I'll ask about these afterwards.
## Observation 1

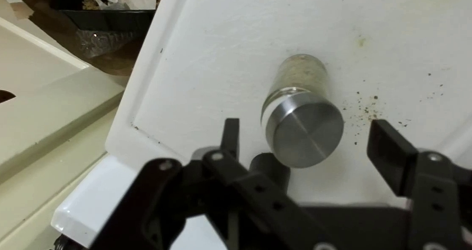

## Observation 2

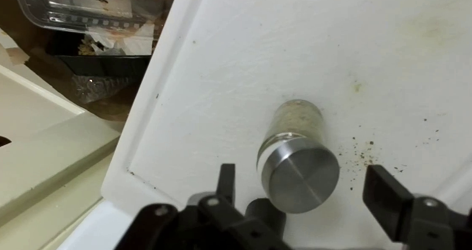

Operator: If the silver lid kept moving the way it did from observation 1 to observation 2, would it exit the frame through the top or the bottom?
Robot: The bottom.
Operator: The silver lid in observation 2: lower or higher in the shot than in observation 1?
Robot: Lower.
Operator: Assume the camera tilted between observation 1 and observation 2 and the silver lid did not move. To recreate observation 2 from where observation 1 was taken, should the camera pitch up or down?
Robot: Up.
